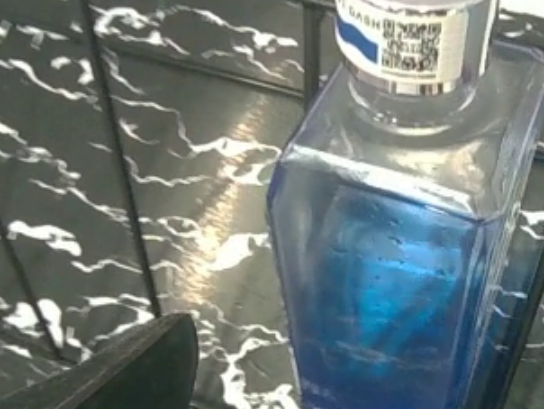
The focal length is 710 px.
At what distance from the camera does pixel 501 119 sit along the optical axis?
0.15 meters

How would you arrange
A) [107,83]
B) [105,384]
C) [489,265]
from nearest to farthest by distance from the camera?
[105,384] < [489,265] < [107,83]

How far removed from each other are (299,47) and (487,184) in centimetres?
29.3

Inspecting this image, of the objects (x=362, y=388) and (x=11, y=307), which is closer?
(x=362, y=388)

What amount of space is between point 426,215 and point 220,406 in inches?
12.10

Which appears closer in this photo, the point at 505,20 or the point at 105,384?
the point at 105,384

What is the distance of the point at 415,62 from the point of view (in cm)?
13.7

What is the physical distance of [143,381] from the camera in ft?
0.39

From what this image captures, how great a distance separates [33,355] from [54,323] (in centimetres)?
2.6

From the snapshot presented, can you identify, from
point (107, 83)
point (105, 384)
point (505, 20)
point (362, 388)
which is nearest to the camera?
point (105, 384)

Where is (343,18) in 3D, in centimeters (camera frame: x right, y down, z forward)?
(1.5, -3.7, 14.3)

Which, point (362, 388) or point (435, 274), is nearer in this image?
point (435, 274)

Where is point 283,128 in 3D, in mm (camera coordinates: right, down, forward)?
(8, -44, 425)

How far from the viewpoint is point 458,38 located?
133 millimetres

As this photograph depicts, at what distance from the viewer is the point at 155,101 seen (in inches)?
17.95

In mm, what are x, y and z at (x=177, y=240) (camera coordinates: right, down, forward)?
(-56, 22, 445)

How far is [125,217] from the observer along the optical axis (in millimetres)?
459

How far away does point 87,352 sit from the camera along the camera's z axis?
0.46 meters

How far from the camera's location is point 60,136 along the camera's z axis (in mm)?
479

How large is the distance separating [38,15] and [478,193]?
41.1cm

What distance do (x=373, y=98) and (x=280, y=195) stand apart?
35 mm

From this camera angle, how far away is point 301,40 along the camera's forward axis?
42.5 centimetres

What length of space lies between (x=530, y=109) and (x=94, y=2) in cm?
37.6
